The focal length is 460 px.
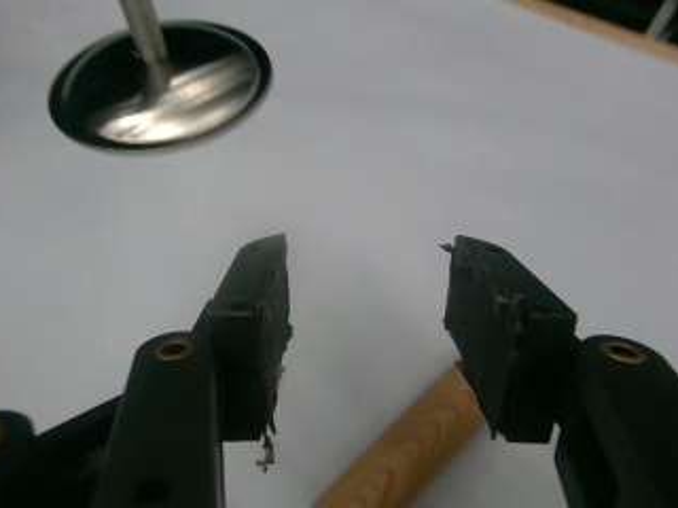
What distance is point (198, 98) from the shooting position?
0.292 meters

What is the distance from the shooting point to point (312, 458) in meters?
0.175

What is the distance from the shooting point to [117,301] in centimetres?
21.2

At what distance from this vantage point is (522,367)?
0.075 metres

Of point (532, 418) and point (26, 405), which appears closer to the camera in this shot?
point (532, 418)

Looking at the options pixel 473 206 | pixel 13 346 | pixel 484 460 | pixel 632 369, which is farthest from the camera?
pixel 473 206

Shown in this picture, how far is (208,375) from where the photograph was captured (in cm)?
6.4

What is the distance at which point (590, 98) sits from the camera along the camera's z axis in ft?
0.986

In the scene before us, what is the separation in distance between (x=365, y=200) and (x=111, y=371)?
0.148 meters

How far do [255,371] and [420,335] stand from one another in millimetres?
140

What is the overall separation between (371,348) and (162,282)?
0.104 m

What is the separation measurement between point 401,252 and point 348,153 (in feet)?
0.247

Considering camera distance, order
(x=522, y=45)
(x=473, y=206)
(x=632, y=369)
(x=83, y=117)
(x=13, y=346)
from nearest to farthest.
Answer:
(x=632, y=369), (x=13, y=346), (x=473, y=206), (x=83, y=117), (x=522, y=45)

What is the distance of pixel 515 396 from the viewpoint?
7.6cm

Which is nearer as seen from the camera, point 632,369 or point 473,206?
point 632,369

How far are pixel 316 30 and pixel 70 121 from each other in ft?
0.611

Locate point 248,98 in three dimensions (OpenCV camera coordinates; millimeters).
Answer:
(-58, -100, 293)

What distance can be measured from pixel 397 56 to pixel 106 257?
0.235 meters

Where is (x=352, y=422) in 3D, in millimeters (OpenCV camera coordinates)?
(5, 67, 182)

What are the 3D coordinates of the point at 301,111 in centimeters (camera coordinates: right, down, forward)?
(-2.4, -9.1, 29.3)

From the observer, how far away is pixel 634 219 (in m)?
0.243

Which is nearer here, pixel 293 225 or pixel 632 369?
pixel 632 369

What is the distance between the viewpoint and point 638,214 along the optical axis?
9.63 inches
